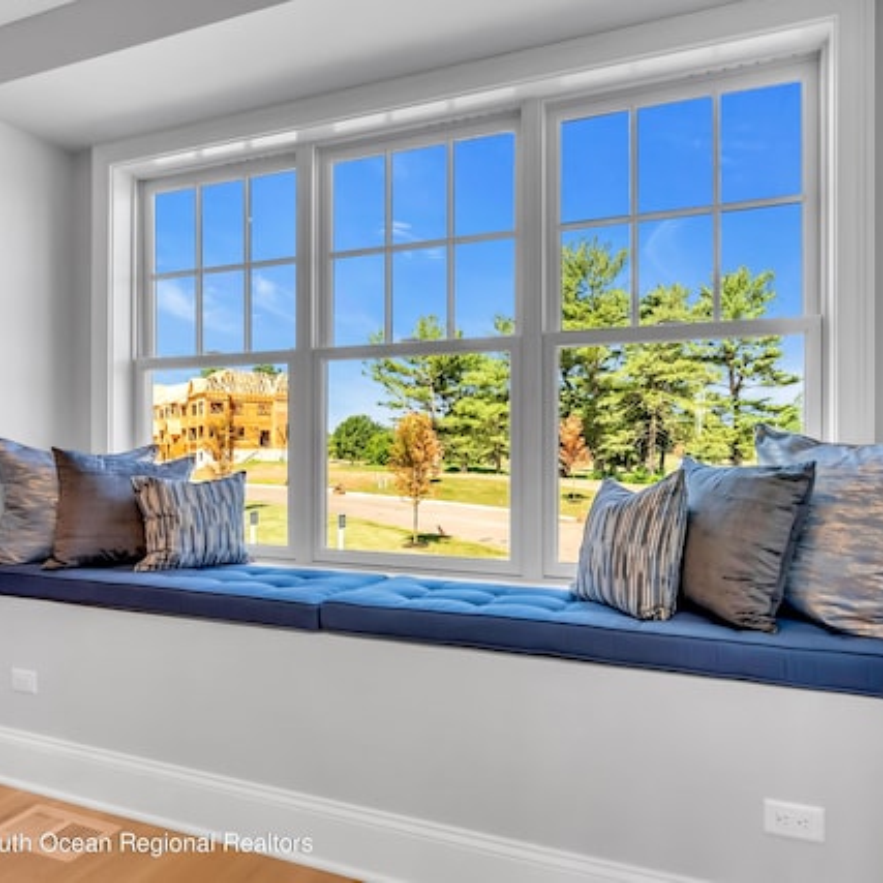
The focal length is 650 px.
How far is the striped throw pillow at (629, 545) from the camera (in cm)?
170.7
